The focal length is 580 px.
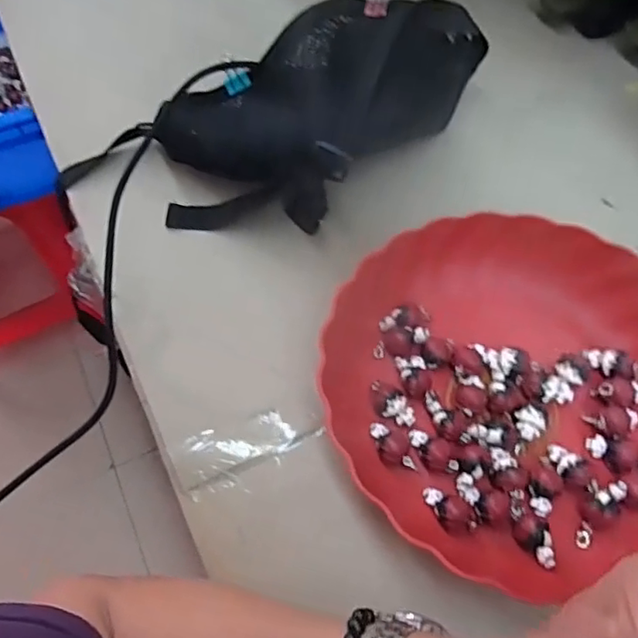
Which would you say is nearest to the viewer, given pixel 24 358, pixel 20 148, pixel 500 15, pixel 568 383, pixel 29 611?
pixel 29 611

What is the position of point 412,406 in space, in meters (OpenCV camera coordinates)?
(0.060, 0.058, 0.390)

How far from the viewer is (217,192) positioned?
47.9 centimetres

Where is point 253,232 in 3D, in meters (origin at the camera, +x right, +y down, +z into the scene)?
(-0.054, -0.069, 0.464)

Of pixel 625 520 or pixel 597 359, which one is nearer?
pixel 625 520

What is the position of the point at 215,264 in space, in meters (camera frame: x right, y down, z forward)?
(-0.082, -0.042, 0.443)

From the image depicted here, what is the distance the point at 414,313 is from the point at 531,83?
1.084 feet

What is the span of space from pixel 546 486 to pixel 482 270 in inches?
6.00

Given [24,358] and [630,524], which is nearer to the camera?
[630,524]

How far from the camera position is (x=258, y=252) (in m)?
0.459

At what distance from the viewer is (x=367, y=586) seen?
346 millimetres

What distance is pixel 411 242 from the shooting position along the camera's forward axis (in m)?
0.414

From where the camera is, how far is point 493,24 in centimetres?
62.2

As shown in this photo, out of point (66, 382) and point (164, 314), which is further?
point (66, 382)

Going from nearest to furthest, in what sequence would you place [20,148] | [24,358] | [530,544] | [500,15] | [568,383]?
[530,544]
[568,383]
[500,15]
[20,148]
[24,358]

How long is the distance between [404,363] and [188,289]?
0.542 feet

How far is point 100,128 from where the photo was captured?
47.7 cm

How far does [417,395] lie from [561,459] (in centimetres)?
9.3

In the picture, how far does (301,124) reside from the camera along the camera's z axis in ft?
1.390

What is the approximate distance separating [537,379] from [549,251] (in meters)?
0.093

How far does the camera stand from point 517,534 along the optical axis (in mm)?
354

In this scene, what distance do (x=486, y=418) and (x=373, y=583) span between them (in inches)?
5.03

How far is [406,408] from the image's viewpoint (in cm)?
38.3
